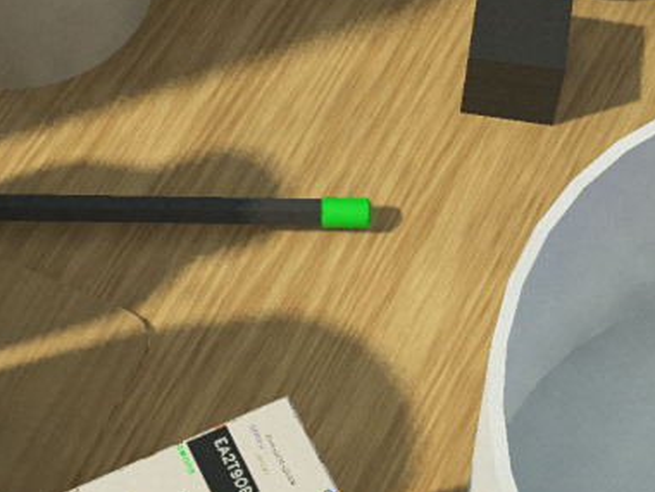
<question>what depth is the surface at (611, 63) at
a: 0.531m b: 0.998m c: 0.283m d: 1.874m</question>
<answer>a</answer>
<question>What's the depth of the pencil at (135, 209) in this frame?
a: 0.692m b: 0.346m c: 0.489m</question>
<answer>c</answer>
<question>Find the real distance, not the image one, between the pencil at (135, 209) and the cube at (517, 52).
a: 0.112m b: 0.210m</question>
<answer>a</answer>
<question>Depth order question: does the surface at (385, 340) come after the surface at (106, 479) going away from the camera?
a: Yes b: No</question>
<answer>a</answer>
<question>Estimate depth: the cube at (517, 52).
a: 1.373m b: 0.301m c: 0.827m d: 0.499m</question>
<answer>d</answer>
<question>Is it more than 0.2m from the camera to the surface at (624, 425)?
a: Yes b: No</question>
<answer>a</answer>
